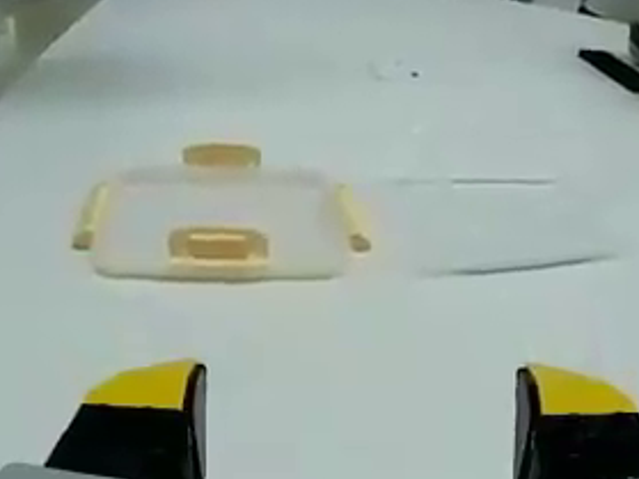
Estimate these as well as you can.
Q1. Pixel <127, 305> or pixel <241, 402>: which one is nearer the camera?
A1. pixel <241, 402>

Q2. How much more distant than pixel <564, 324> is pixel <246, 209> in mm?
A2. 63 millimetres

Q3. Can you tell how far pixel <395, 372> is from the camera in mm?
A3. 262 millimetres

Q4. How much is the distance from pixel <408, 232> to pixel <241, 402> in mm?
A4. 179 millimetres

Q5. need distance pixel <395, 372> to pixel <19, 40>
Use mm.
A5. 3359 millimetres

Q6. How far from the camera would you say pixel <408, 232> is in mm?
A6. 353 millimetres

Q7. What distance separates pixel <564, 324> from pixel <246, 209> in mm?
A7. 238 millimetres

